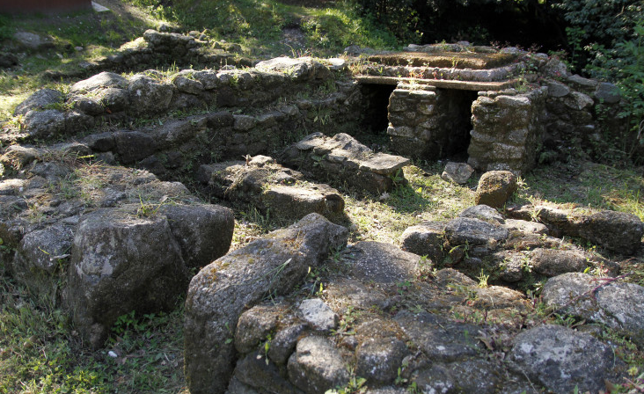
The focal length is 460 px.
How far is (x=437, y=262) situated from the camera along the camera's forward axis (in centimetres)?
368

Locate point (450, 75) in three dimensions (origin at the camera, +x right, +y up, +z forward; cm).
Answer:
(168, 160, 610)

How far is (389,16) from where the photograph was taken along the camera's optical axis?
1100 centimetres

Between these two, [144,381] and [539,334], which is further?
[144,381]

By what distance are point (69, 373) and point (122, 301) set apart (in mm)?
487

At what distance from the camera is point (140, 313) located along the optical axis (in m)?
3.05

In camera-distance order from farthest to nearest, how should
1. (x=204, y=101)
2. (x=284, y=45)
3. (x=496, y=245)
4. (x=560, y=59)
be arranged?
(x=284, y=45), (x=560, y=59), (x=204, y=101), (x=496, y=245)

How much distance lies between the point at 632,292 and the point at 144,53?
7.97 m

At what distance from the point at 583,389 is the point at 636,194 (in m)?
4.03

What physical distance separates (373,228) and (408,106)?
2.26 m

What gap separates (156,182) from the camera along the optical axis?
3.90 metres

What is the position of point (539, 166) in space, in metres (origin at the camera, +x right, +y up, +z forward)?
(2.88, 0.40, 6.14)

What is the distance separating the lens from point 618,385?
1918 millimetres

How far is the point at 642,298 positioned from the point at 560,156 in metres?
4.26

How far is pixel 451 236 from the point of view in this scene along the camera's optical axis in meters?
3.69

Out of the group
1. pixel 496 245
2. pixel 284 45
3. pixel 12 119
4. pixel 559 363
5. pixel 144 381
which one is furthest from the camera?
pixel 284 45

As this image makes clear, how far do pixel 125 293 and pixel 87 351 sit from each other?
418 millimetres

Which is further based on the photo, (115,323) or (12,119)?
(12,119)

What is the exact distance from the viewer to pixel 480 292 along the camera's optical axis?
271 cm

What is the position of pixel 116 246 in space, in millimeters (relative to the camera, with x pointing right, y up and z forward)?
(-1253, -303, 2835)

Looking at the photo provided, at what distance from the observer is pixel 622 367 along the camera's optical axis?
2041 mm

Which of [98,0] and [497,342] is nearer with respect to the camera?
[497,342]

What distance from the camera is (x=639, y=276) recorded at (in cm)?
335
